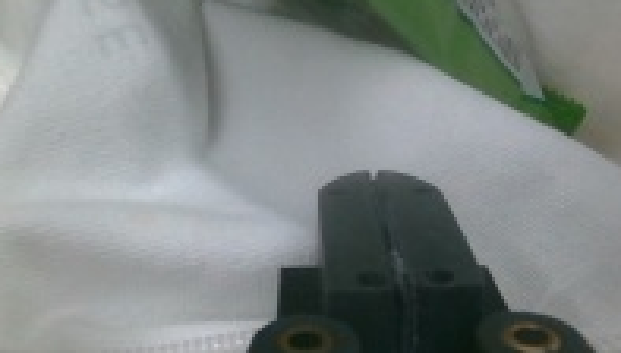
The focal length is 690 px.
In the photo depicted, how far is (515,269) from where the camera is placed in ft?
0.343

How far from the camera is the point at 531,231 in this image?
0.341 feet

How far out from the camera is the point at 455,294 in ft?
0.255

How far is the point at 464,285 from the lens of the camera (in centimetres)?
7.8

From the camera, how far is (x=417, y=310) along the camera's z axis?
3.08 inches

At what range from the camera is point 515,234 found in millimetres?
105

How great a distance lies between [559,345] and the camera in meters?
0.069
